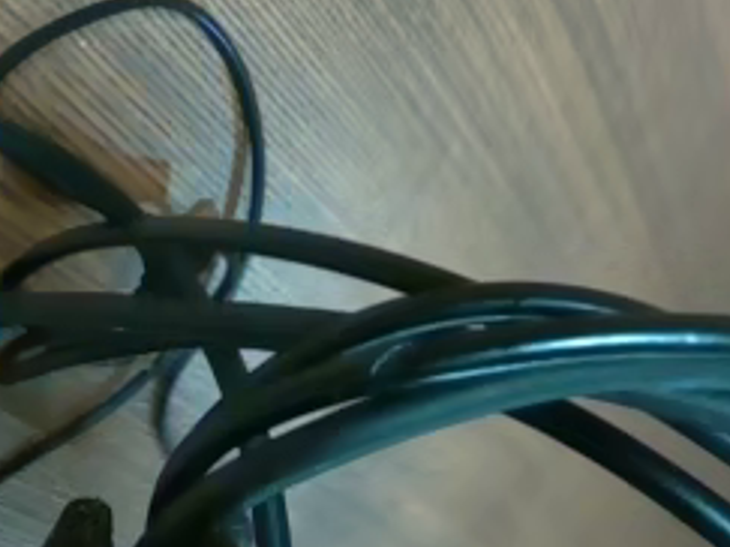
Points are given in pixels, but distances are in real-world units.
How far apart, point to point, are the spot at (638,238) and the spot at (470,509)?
13.0cm

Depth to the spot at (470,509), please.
43.3cm

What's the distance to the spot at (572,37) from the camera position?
31.2cm

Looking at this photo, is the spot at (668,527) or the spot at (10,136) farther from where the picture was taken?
the spot at (668,527)

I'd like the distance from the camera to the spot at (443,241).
32.1cm

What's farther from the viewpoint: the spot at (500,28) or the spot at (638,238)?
the spot at (638,238)

